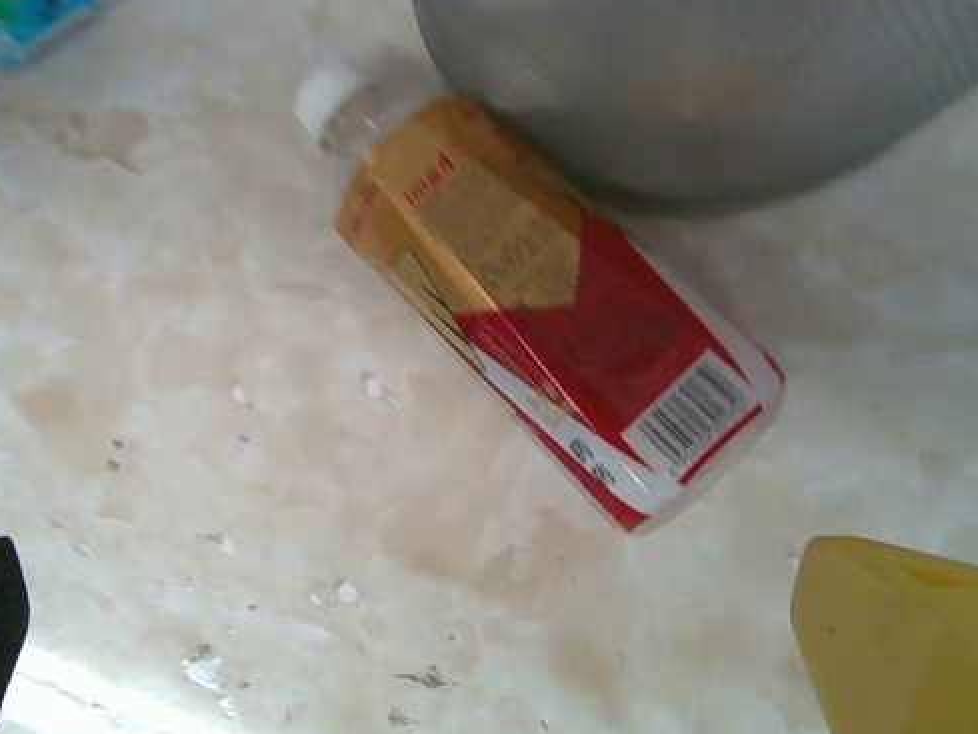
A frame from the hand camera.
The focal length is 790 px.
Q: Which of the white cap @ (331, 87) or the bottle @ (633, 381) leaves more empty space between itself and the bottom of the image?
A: The white cap
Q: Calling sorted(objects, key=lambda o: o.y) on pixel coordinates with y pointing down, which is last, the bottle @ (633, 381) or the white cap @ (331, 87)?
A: The bottle
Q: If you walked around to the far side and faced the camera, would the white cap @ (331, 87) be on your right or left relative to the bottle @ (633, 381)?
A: Right
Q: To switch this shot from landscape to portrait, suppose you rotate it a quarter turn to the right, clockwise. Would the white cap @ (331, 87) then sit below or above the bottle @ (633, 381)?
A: Above
